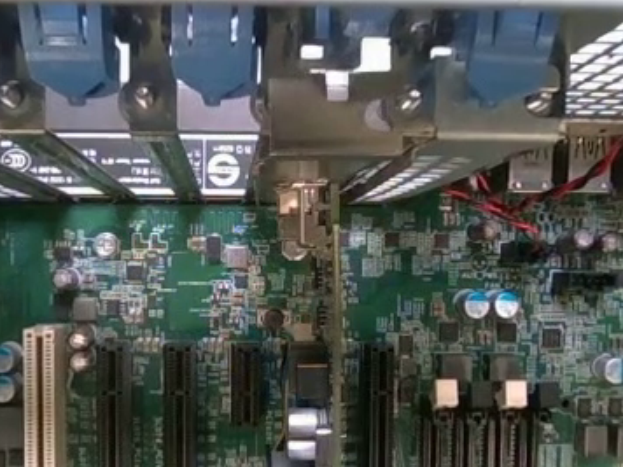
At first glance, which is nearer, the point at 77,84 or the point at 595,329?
the point at 77,84

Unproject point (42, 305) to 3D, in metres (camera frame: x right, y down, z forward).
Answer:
(-0.084, 0.022, 0.207)

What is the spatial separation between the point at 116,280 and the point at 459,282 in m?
0.11

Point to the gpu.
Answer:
[305,429]

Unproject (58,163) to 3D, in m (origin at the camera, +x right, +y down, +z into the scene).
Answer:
(-0.053, -0.015, 0.141)

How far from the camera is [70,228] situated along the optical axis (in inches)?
8.26

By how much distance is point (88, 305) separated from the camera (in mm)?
208

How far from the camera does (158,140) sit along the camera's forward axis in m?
0.11

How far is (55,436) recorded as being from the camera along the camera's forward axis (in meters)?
0.20

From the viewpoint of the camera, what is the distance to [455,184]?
213 millimetres

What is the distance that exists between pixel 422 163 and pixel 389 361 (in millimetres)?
99

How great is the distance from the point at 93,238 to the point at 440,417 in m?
0.12

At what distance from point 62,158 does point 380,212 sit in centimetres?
11.3

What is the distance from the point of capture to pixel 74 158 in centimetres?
13.4

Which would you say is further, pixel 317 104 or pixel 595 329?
pixel 595 329

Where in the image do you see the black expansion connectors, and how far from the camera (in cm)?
(177,453), 20.7 cm

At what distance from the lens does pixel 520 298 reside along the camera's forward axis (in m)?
0.23

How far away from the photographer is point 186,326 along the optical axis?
0.695 feet

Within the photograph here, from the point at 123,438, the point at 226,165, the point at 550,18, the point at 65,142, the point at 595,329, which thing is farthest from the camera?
the point at 595,329
